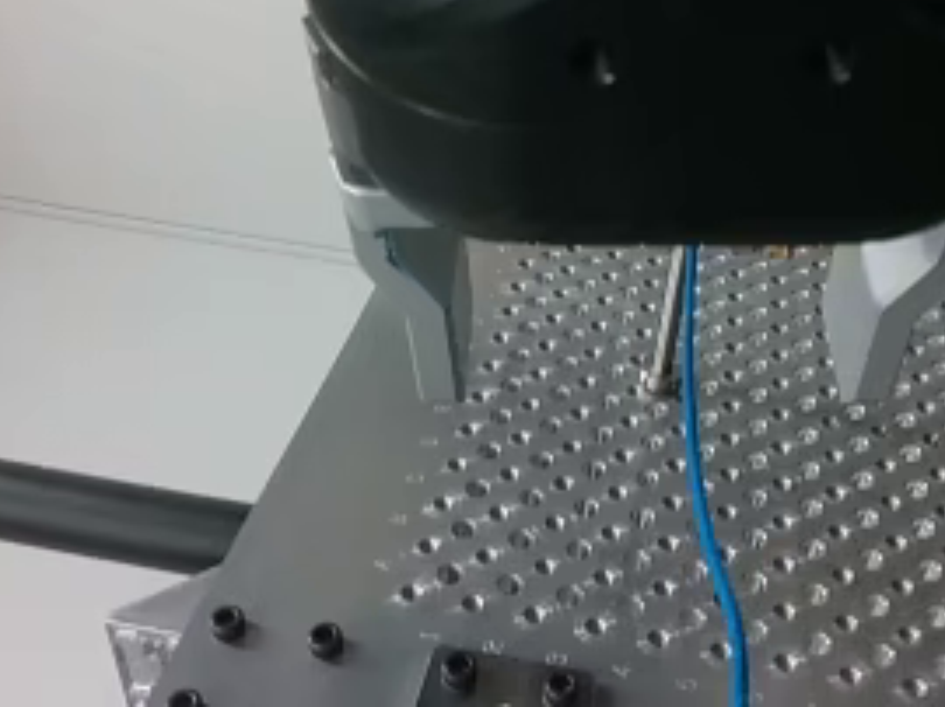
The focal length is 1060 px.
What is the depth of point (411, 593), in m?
0.342
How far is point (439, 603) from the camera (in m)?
0.339
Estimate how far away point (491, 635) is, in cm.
33.0
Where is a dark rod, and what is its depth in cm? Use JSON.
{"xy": [82, 516], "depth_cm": 39.6}
